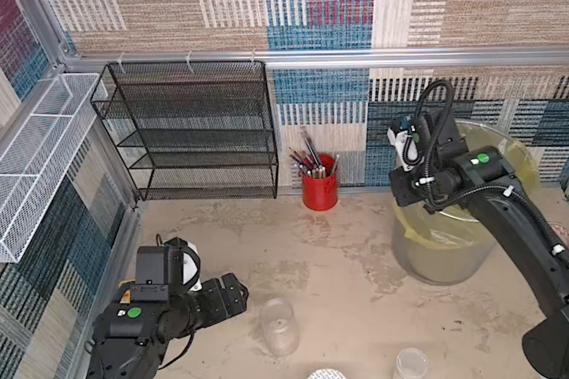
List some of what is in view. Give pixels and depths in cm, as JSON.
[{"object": "empty clear plastic jar", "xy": [282, 336], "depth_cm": 91.6}, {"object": "black wire mesh shelf", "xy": [189, 130], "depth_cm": 112.4}, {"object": "white wire mesh basket", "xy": [71, 104], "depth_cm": 93.7}, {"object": "red pen holder cup", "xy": [319, 193], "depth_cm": 116.0}, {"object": "pens in red cup", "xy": [307, 163], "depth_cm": 114.2}]
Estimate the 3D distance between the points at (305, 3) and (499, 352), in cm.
79.4
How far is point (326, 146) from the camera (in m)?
1.175
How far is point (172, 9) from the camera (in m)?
0.885
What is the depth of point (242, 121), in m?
1.113
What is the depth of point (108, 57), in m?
0.943
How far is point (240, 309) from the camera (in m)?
0.714
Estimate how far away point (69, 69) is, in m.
0.946
